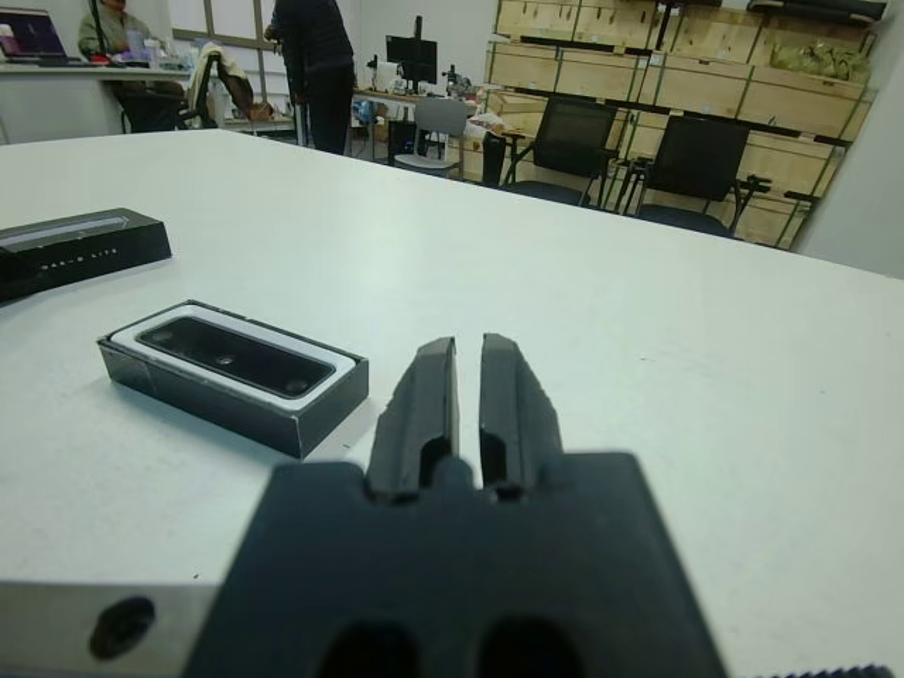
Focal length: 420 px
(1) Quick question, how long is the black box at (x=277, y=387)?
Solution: I'd guess 10.9 cm.
